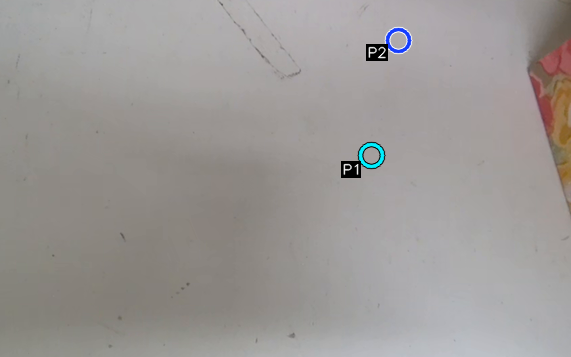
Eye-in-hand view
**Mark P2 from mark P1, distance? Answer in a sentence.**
The actual distance between mark P2 and mark P1 is close to 2.5 in.

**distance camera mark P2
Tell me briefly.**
The camera depth at mark P2 is 9.6 in.

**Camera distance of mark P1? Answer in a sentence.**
The camera sees mark P1 at a depth of 9.1 in.

